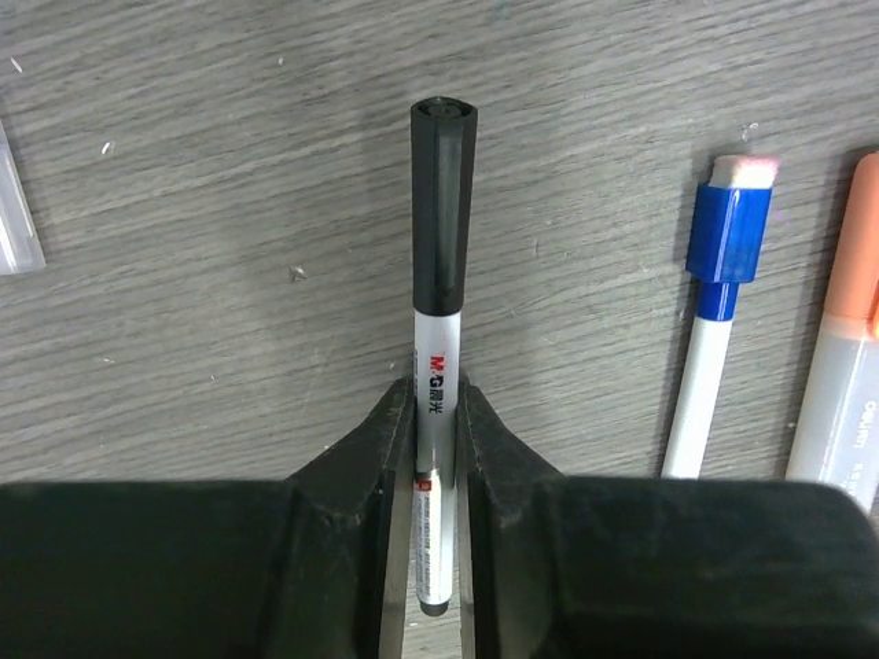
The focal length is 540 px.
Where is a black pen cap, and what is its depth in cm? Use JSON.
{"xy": [444, 122], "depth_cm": 9.4}
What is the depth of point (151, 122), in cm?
12.8
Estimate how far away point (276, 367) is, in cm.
14.9
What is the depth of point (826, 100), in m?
0.127
